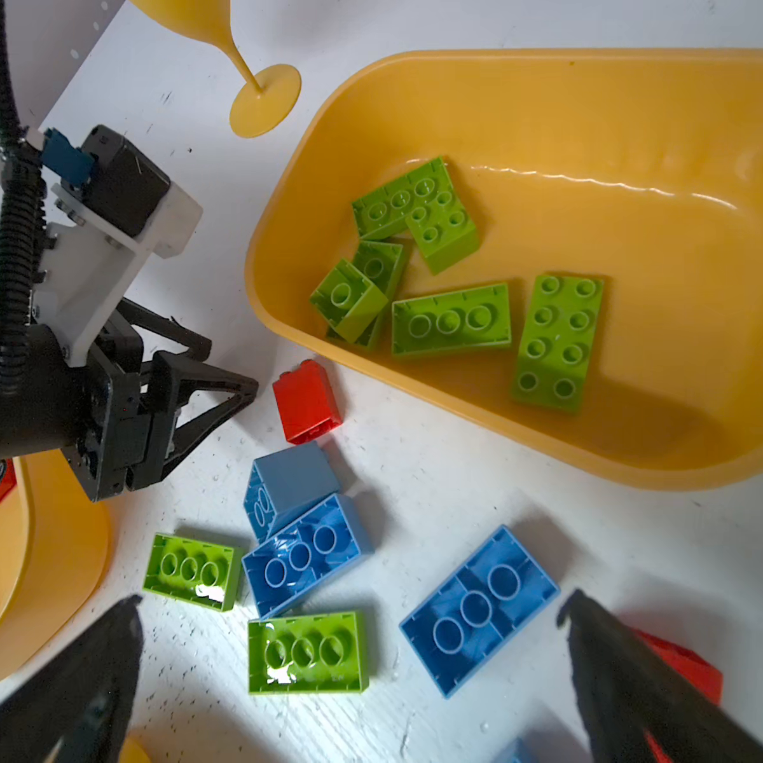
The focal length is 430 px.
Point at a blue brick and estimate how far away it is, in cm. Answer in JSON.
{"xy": [500, 589], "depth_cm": 18.3}
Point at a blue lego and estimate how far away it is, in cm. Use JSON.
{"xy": [292, 481], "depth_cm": 22.8}
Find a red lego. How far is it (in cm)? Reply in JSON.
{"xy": [309, 411], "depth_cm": 25.3}
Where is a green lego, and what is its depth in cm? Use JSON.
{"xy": [304, 653], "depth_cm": 22.0}
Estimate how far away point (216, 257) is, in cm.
34.9
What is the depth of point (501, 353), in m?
0.23
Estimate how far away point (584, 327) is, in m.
0.20
